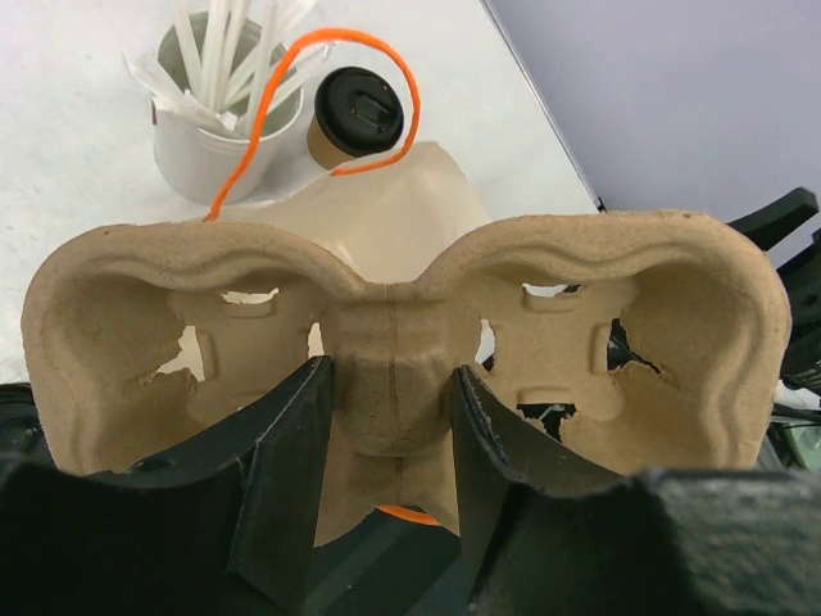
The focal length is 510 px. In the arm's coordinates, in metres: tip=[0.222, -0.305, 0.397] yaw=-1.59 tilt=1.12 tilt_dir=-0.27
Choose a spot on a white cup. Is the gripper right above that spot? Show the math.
White cup: at (198, 159)
Going straight down, the gripper lands at: (390, 371)
Offset right in the picture ≈ -0.045 m
Offset up in the picture ≈ 0.181 m
Picture right, in the arm's axes = (cos(yaw), sin(yaw)) = (cos(-1.59), sin(-1.59)) = (-0.019, -1.000)
Picture up, in the arm's axes = (-sin(yaw), cos(yaw)) = (1.000, -0.019)
Move = offset right · picture right + offset up · picture up = -0.045 · (-0.019, -1.000) + 0.181 · (1.000, -0.019) = (0.182, 0.042) m
Target = tip + move = (0.222, -0.305) + (0.182, 0.042) = (0.404, -0.263) m
Distance to move = √(0.182² + 0.042²) = 0.187 m
Lined up (within 0.02 m)? 0.187 ≥ 0.02, so no
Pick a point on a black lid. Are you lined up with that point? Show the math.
Black lid: at (357, 109)
Going straight down, the gripper lands at: (390, 371)
Offset right in the picture ≈ 0.086 m (as if seen from straight overhead; perspective puts the point's pixel left of the landing spot)
Offset up in the picture ≈ 0.260 m
Picture right, in the arm's axes = (cos(yaw), sin(yaw)) = (cos(-1.59), sin(-1.59)) = (-0.019, -1.000)
Picture up, in the arm's axes = (-sin(yaw), cos(yaw)) = (1.000, -0.019)
Move = offset right · picture right + offset up · picture up = 0.086 · (-0.019, -1.000) + 0.260 · (1.000, -0.019) = (0.258, -0.091) m
Target = tip + move = (0.222, -0.305) + (0.258, -0.091) = (0.480, -0.396) m
Distance to move = √(0.258² + (-0.091)²) = 0.274 m
Lined up (within 0.02 m)? 0.274 ≥ 0.02, so no
